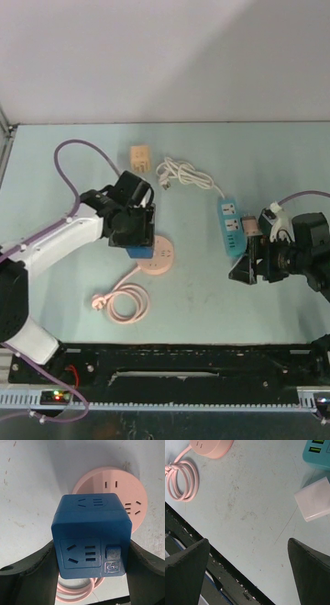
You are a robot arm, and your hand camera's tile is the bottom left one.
Camera-to-blue cube adapter at pixel column 92, row 526 range in centimeters? Answer in JSON. -> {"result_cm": 10.5}
Please check if the blue cube adapter at pixel column 92, row 526's width goes beyond 2.7 centimetres. Answer in JSON. -> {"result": true}
Depth reading at the pink round socket at pixel column 137, row 498 in centimeters? Answer in JSON. -> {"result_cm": 19.0}
